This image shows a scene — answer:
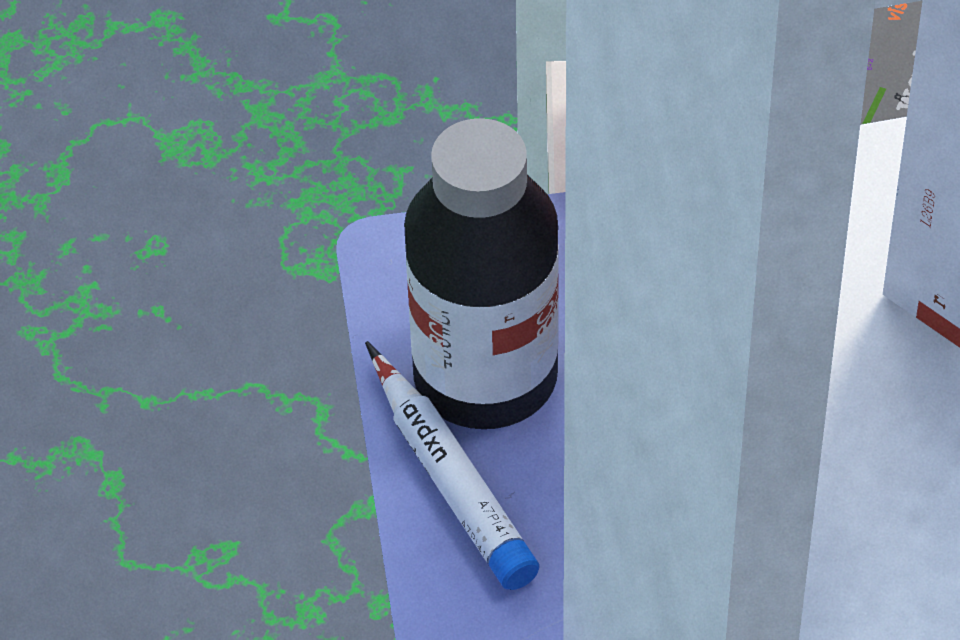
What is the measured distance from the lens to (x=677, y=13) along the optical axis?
1.989ft

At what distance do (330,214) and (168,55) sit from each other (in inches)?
7.04

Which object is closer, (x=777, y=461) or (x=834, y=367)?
(x=777, y=461)

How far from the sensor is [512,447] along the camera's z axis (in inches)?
41.45

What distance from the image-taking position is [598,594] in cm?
87.2

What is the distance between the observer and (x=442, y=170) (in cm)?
97.8

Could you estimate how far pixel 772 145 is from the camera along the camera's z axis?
0.547 meters

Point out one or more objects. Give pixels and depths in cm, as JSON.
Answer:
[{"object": "marker", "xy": [457, 479], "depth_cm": 102.9}]

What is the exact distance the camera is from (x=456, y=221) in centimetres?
98.7

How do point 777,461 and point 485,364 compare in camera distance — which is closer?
point 777,461

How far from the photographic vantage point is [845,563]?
0.720 m

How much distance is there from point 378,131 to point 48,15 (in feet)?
0.819

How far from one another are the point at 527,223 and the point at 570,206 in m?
0.199

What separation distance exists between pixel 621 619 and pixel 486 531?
186mm

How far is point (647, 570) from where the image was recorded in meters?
0.773

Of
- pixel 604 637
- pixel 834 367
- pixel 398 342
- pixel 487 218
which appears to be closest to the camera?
pixel 834 367

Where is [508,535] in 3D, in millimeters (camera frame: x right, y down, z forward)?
(9, 70, 1015)

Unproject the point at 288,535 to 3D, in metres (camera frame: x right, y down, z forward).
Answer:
(-0.114, 0.128, 1.855)
